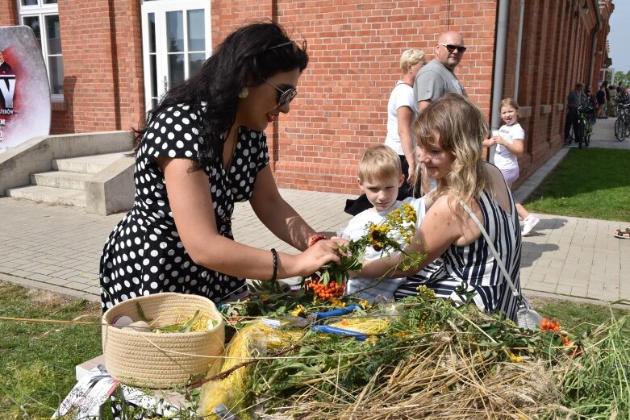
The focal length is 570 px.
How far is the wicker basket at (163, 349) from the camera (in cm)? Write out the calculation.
Opposite edges: (101, 341), (224, 340)
Actual size parallel to the image plane ~ 33.5 cm
Size in pixels = sqrt((224 - 101)**2 + (341 - 340)**2) = 123 px
Distance = focal length * actual size / size in pixels = 570 * 33.5 / 123 = 155.2 cm
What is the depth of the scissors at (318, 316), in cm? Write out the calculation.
Opposite edges: (286, 323), (361, 307)
Actual size parallel to the image plane ~ 24.0 cm
Size in pixels = sqrt((361 - 286)**2 + (323 - 307)**2) = 77 px
Distance = focal length * actual size / size in pixels = 570 * 24.0 / 77 = 177.7 cm
